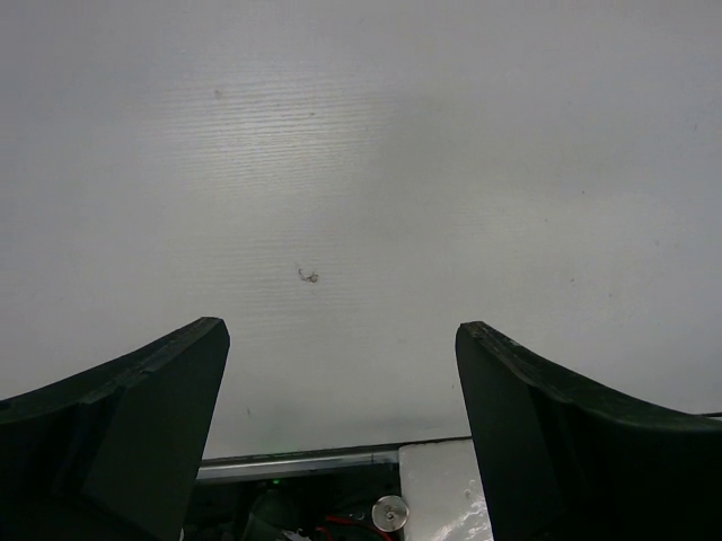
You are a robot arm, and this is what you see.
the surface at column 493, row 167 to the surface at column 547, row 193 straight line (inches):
2
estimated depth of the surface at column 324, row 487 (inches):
14
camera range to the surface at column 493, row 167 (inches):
14
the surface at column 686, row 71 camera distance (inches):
14
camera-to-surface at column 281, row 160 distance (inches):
14
